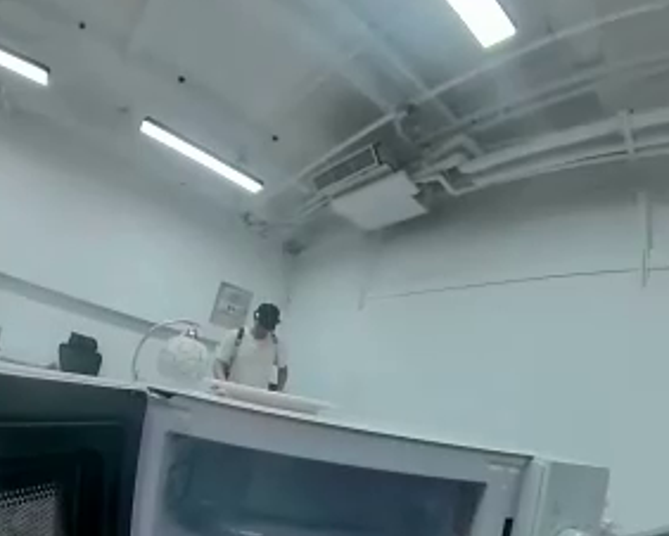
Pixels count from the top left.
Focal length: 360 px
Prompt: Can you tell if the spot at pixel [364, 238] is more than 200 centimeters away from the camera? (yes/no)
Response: Yes

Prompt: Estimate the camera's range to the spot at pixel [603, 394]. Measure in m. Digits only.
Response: 1.475

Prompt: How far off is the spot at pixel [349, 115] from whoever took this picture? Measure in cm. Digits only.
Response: 321.0

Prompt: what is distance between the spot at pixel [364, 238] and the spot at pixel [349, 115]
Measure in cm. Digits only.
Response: 136.7

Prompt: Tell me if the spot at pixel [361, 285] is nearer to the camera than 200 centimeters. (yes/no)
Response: No

